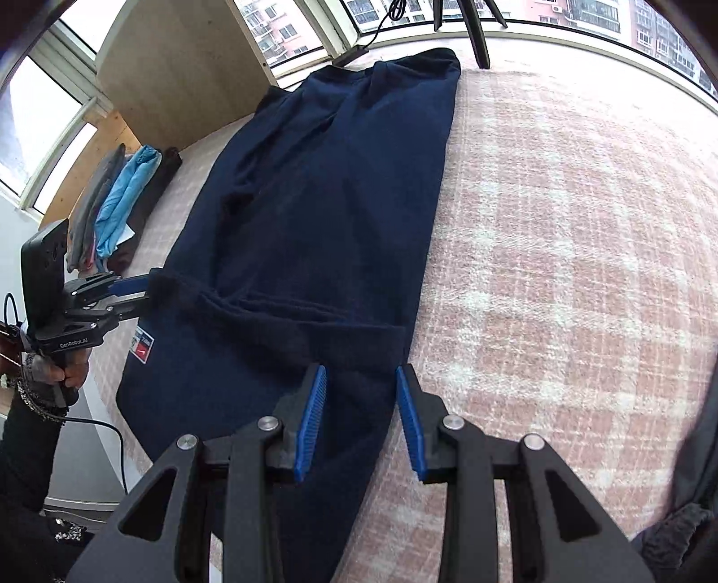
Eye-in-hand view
Q: which is deeper the surface at (209, 134) or the surface at (361, 510)
Tell me briefly.
A: I'd go with the surface at (209, 134).
Q: which is deeper the surface at (186, 332) or the surface at (259, 402)
Tell me briefly.
A: I'd go with the surface at (186, 332).
Q: which is deeper the surface at (378, 239) or the surface at (368, 488)
Tell me briefly.
A: I'd go with the surface at (378, 239).
Q: Where along the depth axis is the surface at (326, 193), counting from the camera in mm? Tell me briefly.
A: Estimated at 179 millimeters.
Q: Can you estimate how far the surface at (186, 332) is from the surface at (361, 510) in mm? Tell me briefly.
A: It comes to 171 millimeters.
